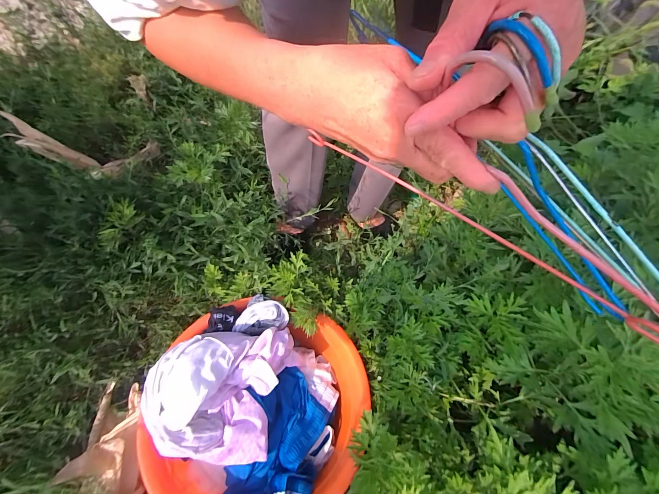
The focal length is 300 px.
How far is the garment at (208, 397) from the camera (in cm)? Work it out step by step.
Edge pixels: (159, 452), (287, 329)
Real size: about 26.7 cm
Apparent size = sqrt((287 - 159)^2 + (452 - 329)^2) = 178 px
Distance = focal length * real size / apparent size = 300 * 26.7 / 178 = 45.0 cm
